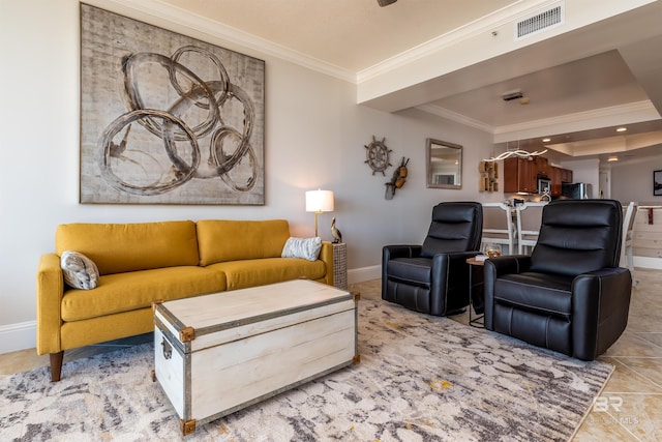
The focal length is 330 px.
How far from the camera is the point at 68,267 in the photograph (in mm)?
1913

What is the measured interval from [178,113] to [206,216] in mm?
944

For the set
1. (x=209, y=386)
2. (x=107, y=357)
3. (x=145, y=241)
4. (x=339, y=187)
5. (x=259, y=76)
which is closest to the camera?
(x=209, y=386)

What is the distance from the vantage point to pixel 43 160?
2385 mm

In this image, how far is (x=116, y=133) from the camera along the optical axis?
2615mm

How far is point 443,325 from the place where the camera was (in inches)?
108

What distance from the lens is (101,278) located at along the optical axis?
2.19 metres

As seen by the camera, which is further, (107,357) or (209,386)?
(107,357)

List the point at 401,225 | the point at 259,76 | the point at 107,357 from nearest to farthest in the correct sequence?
the point at 107,357 → the point at 259,76 → the point at 401,225

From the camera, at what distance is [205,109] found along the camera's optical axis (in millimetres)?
3045

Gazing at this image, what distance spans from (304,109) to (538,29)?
2279mm

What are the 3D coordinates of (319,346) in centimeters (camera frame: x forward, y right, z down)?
(182, -7, 69)

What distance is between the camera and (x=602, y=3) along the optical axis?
7.64 ft

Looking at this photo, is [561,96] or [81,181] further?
[561,96]

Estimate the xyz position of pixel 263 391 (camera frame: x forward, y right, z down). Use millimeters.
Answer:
(1599, -327, 823)

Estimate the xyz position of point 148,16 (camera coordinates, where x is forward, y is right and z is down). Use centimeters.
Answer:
(276, -152, -171)

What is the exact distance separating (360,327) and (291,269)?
748 millimetres

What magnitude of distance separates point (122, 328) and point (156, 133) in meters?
1.61

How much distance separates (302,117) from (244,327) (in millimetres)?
2792

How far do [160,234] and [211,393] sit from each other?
163 cm

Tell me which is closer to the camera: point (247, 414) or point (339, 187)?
point (247, 414)

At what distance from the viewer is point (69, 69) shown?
2.46 m

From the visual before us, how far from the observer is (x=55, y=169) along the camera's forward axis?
2.43 meters
